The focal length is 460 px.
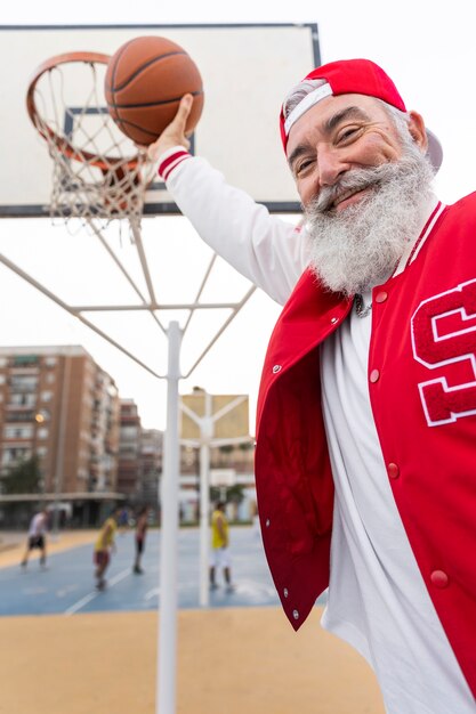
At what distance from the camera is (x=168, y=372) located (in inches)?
120

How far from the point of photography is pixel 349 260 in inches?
39.5

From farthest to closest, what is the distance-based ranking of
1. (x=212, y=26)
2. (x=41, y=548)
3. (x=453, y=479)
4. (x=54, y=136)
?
1. (x=41, y=548)
2. (x=212, y=26)
3. (x=54, y=136)
4. (x=453, y=479)

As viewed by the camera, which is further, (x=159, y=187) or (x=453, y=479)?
(x=159, y=187)

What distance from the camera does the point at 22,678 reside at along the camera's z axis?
14.5 feet

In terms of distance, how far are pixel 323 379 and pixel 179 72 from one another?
1.67 metres

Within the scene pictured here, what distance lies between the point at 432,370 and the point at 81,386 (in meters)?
43.5

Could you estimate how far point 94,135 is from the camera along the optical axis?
283cm

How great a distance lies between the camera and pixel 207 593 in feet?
24.2

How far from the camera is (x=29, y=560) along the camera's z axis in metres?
15.2

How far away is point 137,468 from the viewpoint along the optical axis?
180ft

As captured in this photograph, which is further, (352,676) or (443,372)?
(352,676)

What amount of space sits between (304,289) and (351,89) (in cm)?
50

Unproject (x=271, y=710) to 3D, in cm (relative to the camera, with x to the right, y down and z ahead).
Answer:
(26, 273, 359)

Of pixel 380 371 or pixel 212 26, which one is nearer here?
pixel 380 371

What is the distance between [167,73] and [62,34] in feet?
6.44

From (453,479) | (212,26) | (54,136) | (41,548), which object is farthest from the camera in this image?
(41,548)

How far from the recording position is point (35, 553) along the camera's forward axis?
17328 millimetres

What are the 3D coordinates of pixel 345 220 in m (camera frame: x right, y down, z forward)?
(0.24, -0.31, 1.05)

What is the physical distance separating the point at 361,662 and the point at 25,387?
42540 mm

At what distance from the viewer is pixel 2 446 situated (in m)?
40.0

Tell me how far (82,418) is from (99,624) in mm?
37031

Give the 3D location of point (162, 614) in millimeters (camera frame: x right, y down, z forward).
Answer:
(-449, 1533, 2760)
